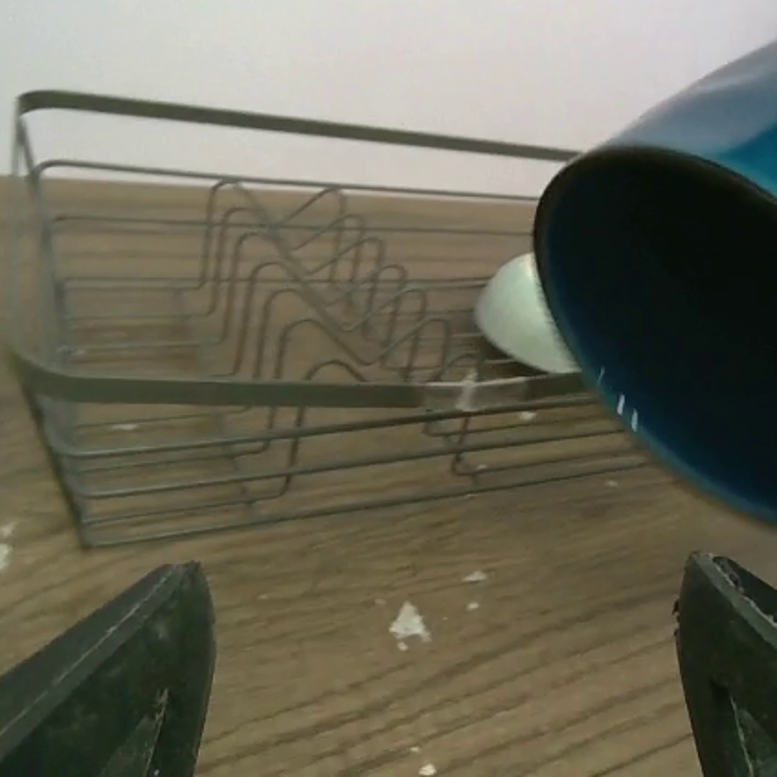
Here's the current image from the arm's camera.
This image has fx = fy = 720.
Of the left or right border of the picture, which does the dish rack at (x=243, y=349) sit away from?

right

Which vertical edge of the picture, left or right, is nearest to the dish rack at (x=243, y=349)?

left

